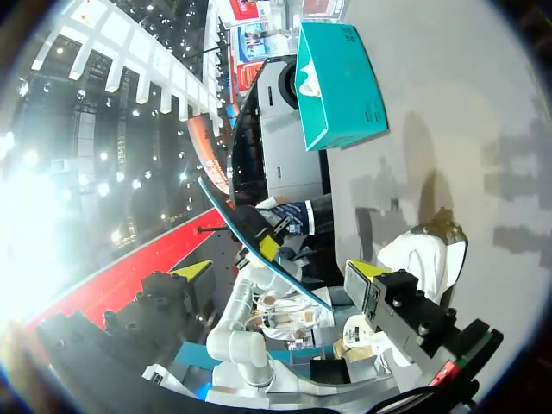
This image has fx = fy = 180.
If you stretched a string from point (254,155) straight to point (404,133), how long would it be? Reply in plain English.
Answer: Best guess: 2.65 meters.
How far apart are point (170,63) and point (395,201) in real space, point to point? Reply in plain English.
Answer: My estimate is 7.60 meters.
Is it point (395,201) or point (172,64) that's closer to the camera? Reply in plain English.
Answer: That would be point (395,201).
Estimate, in the real 3D scene, the distance from point (172,64) to point (155,197). Reply in plain English.
Answer: It's about 4.92 meters.
the camera and point (155,197) more than 2.3 meters apart? (yes/no)
Answer: yes
